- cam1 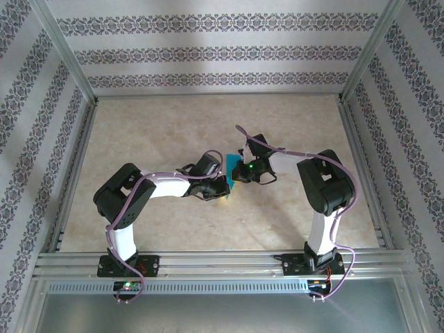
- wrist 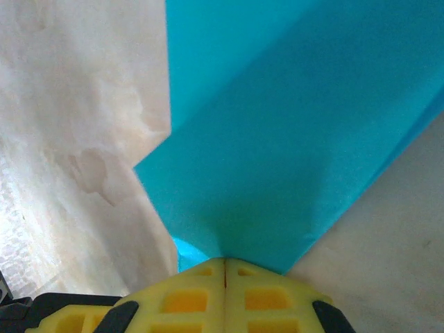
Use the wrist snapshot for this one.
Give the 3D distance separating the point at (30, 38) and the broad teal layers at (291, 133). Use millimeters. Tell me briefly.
157 millimetres or so.

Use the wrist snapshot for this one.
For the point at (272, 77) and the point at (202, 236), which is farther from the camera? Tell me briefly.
I think the point at (202, 236).

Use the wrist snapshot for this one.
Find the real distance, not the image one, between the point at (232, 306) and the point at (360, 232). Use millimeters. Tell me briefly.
Close to 35 millimetres.

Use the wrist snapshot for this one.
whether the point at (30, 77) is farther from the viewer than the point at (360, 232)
yes

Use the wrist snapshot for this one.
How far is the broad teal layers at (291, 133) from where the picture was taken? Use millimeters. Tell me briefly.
It's roughly 67 millimetres from the lens.

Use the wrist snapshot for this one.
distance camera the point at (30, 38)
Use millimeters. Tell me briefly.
Close to 146 millimetres.

